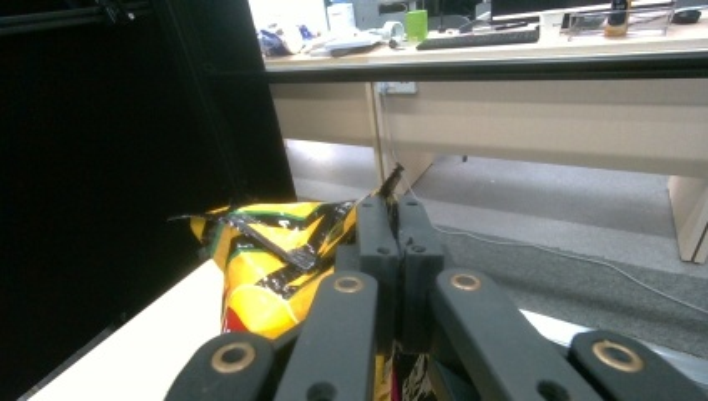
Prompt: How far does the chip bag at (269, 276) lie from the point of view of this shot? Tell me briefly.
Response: Around 123 mm.

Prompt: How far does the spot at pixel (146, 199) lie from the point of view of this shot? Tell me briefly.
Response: Around 1265 mm.

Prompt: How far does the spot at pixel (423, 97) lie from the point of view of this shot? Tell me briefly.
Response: Around 1422 mm.

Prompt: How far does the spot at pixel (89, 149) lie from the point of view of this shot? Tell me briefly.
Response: Around 1097 mm.

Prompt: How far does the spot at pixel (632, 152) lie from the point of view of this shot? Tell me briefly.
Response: Around 1160 mm.

